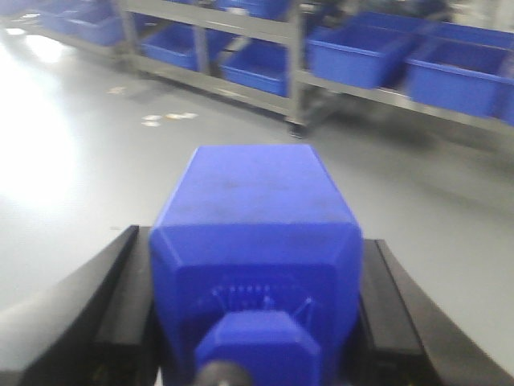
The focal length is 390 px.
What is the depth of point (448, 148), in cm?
201.7
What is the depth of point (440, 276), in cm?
137.4
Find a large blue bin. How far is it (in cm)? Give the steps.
Position in the image: (255, 232)
Opposite edges: (152, 264), (361, 264)
Size in the image = 361 − 152 = 209 px
Physical size ≈ 4.6 cm
Depth = focal length × physical size ÷ size in the image = 390 × 4.6 ÷ 209 = 8.6 cm
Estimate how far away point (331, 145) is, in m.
2.076
